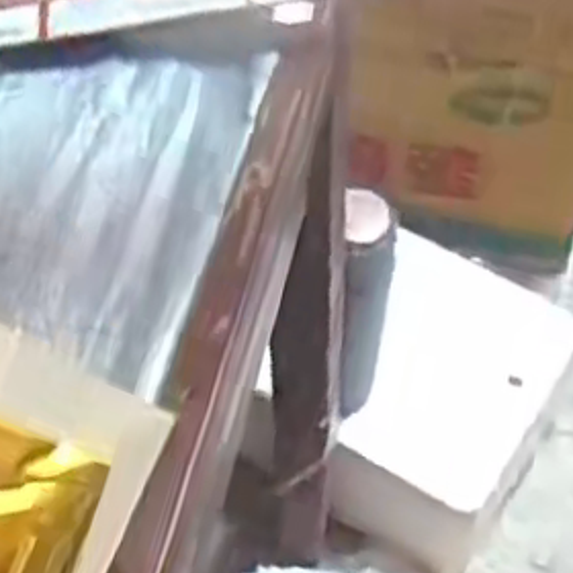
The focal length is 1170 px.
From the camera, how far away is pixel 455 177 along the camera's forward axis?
1225 mm

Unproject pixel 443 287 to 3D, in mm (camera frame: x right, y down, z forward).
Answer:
(148, 1, 1107)

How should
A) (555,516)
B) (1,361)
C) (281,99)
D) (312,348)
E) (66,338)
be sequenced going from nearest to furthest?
(1,361)
(66,338)
(281,99)
(312,348)
(555,516)

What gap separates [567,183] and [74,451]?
97.0cm

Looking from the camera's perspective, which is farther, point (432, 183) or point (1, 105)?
point (432, 183)

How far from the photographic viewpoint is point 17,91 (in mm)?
520

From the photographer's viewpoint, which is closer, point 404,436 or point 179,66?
point 179,66

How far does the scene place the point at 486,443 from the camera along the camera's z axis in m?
1.03

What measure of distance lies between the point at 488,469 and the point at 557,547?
0.605 ft

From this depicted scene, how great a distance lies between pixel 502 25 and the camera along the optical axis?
41.73 inches

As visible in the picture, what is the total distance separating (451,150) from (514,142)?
64 millimetres

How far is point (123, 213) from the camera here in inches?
18.83

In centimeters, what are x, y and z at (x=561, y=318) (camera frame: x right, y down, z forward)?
(26.2, 3.0, 112.1)

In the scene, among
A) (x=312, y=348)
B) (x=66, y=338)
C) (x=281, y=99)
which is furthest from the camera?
(x=312, y=348)

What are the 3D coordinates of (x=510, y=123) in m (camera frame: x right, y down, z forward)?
(0.222, -0.161, 1.160)

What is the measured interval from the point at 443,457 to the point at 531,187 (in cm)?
34.5

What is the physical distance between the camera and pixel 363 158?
121.4 cm

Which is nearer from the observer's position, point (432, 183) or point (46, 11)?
point (46, 11)

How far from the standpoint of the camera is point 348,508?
3.686ft

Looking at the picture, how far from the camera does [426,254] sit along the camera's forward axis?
3.707ft

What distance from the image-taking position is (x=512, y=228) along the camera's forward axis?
127.3 centimetres

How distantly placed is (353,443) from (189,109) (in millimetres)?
577

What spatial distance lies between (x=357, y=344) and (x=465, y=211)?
403 millimetres
